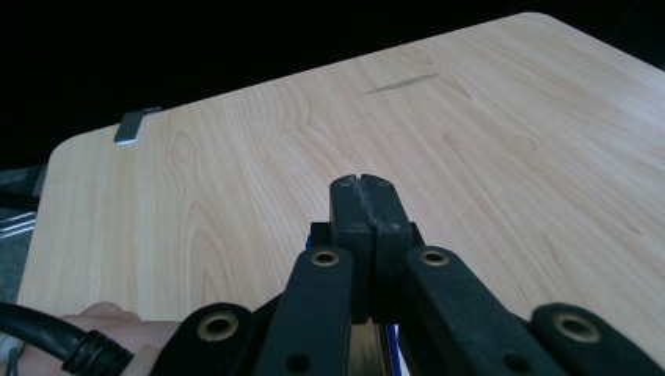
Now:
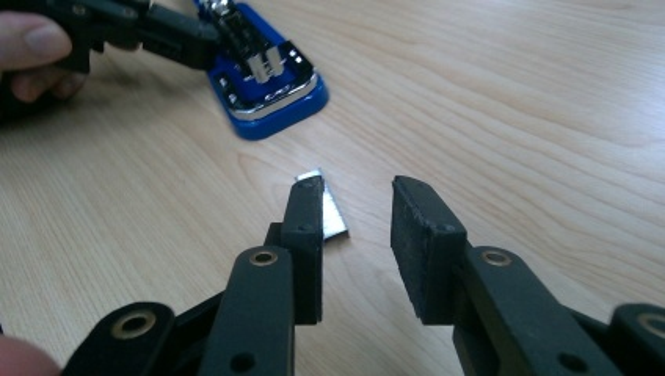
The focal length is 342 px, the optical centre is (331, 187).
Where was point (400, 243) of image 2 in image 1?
on the gripper
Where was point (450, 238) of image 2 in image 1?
on the gripper
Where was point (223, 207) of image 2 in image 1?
out of view
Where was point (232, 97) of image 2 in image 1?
out of view
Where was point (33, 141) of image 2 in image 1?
out of view
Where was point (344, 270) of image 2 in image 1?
out of view
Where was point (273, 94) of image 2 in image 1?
out of view
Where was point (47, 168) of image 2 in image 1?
out of view
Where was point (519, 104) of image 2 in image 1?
out of view
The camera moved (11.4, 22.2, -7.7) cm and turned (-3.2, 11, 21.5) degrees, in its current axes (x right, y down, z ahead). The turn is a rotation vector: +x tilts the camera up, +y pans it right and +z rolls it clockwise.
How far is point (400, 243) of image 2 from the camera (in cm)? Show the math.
In image 1: it moves with the camera, so can't triangulate
Depth: about 8.9 cm
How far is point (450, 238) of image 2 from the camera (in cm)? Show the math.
In image 1: it moves with the camera, so can't triangulate
Depth: about 7.0 cm
